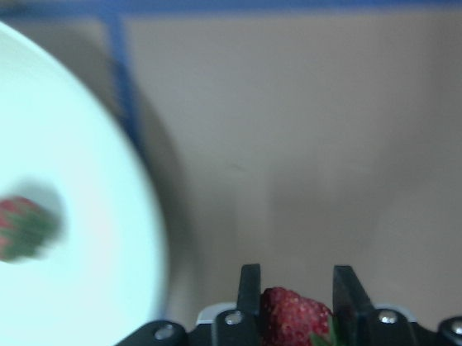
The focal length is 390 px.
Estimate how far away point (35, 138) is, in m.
0.193
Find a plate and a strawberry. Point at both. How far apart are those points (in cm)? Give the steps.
Plate: at (92, 286), depth ≈ 21.6 cm
Strawberry: at (26, 225), depth ≈ 19.8 cm
Gap in the image plane ≈ 4.4 cm
Depth gap = 21.6 - 19.8 = 1.8 cm
Total distance = sqrt(gap in the image plane^2 + depth gap^2) = sqrt(4.4^2 + 1.8^2) = 4.8 cm
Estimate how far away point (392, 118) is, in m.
0.183
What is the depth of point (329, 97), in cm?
18.2
